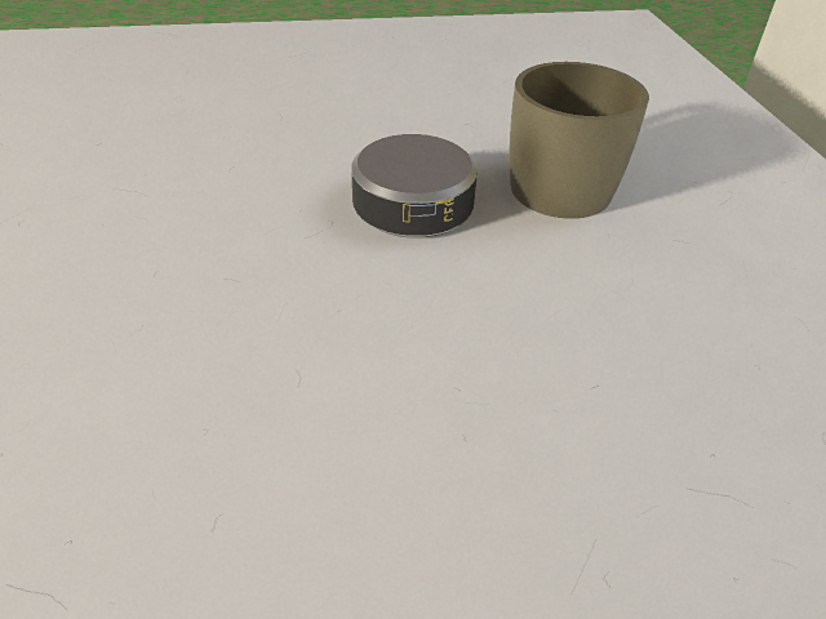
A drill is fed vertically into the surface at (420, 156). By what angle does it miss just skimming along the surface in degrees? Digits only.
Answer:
90
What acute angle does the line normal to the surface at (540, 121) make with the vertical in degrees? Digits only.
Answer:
89
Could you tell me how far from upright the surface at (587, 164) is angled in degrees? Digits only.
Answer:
3
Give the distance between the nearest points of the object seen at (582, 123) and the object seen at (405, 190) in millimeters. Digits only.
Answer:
27
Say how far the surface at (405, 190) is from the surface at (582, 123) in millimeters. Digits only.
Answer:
116
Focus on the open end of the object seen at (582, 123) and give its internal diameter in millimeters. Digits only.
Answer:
79
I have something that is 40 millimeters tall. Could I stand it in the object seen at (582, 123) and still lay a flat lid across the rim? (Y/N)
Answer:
Y.
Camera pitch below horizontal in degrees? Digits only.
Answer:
42
